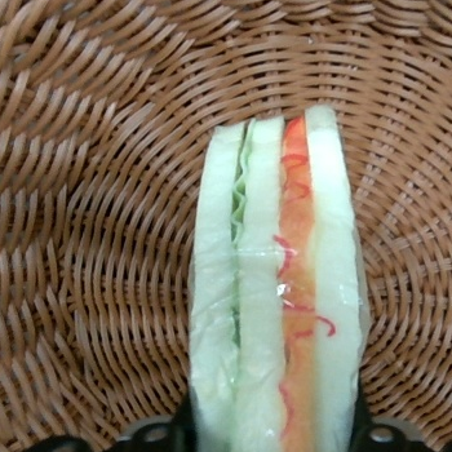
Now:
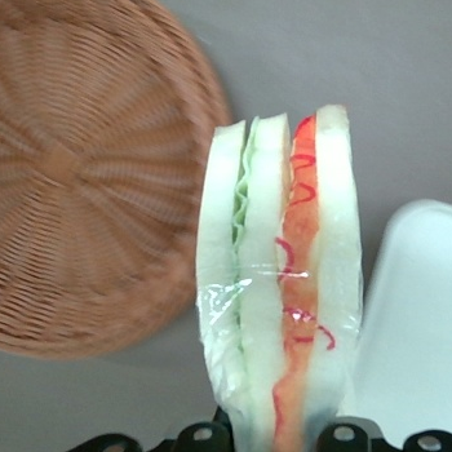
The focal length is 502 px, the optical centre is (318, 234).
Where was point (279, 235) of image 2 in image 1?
moved
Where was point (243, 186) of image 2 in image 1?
moved
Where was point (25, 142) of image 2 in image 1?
hidden
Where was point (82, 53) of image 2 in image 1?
[417, 104]
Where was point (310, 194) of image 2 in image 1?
moved
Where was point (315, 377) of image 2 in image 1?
moved
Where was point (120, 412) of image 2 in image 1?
out of view
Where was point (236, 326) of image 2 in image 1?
moved
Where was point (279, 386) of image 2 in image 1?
moved
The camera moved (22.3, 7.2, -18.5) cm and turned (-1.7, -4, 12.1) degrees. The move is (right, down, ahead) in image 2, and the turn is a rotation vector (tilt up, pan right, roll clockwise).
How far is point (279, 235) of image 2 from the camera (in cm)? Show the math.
In image 1: it moved, so can't triangulate
Estimated depth ≈ 14.7 cm
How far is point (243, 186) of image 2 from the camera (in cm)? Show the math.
In image 1: it moved, so can't triangulate
Estimated depth ≈ 15.8 cm
